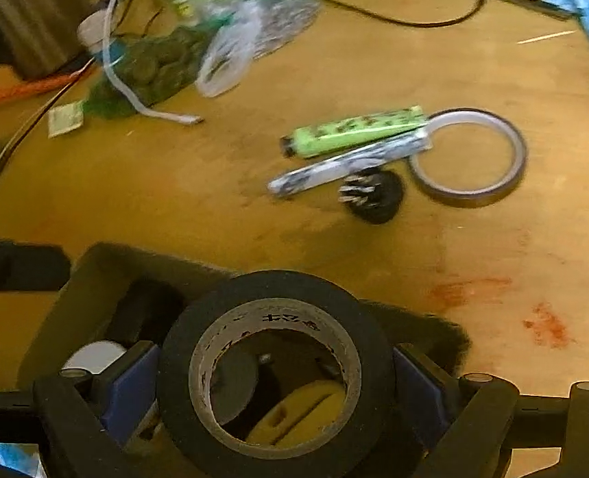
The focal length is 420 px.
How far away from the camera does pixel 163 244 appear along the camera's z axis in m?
0.292

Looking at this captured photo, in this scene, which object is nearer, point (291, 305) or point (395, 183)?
point (291, 305)

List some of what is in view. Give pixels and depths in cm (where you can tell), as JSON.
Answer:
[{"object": "dark open box", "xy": [77, 300], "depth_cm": 23.6}, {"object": "black tape roll", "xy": [275, 379]}]

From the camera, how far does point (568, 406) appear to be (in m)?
0.079

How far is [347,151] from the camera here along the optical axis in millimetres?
279

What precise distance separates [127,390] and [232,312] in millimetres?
40

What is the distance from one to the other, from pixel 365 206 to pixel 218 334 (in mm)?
148

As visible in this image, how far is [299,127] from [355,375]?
23.2 centimetres

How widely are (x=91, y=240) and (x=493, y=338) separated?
287 mm

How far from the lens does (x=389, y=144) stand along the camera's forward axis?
0.872ft

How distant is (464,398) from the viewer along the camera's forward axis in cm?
9.1

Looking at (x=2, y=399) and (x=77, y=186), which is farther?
(x=77, y=186)

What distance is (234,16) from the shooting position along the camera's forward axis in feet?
1.269

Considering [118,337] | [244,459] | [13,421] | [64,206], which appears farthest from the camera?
[64,206]

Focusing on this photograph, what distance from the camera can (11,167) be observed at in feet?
1.255

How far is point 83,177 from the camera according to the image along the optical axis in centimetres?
35.4

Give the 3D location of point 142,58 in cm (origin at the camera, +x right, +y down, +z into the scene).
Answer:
(-14.4, -16.9, 36.0)

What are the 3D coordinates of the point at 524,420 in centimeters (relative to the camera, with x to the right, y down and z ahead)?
(5.2, 4.2, 8.0)
